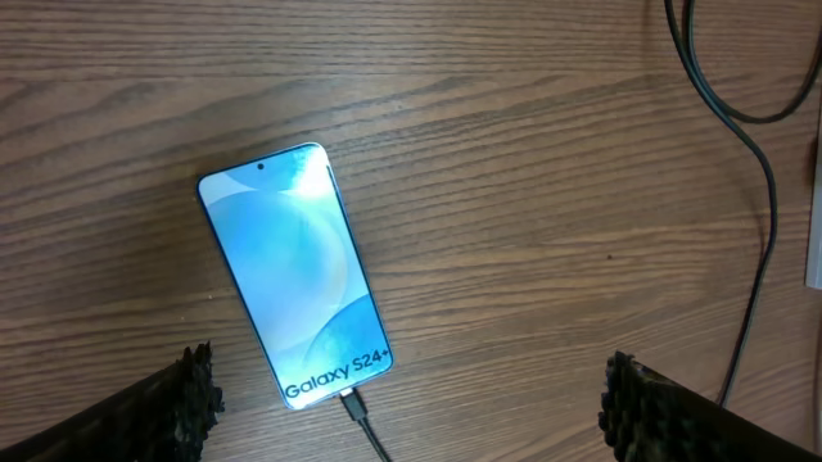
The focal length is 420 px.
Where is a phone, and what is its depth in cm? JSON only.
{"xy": [272, 200], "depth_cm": 24.2}
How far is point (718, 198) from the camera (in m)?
0.357
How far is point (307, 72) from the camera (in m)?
0.245
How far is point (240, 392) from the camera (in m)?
0.261
